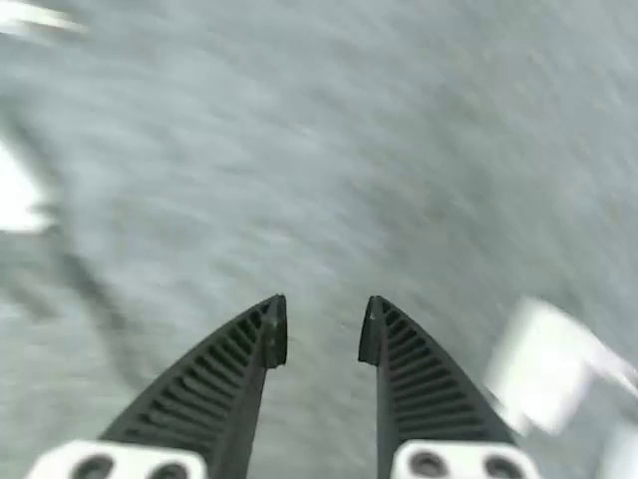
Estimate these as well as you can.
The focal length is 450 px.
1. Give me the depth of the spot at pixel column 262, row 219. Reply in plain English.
Looks like 8.2 in.
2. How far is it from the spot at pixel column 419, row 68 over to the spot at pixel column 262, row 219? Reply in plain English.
4.1 in
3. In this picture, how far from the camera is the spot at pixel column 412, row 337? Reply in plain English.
It's roughly 4.3 in from the lens.
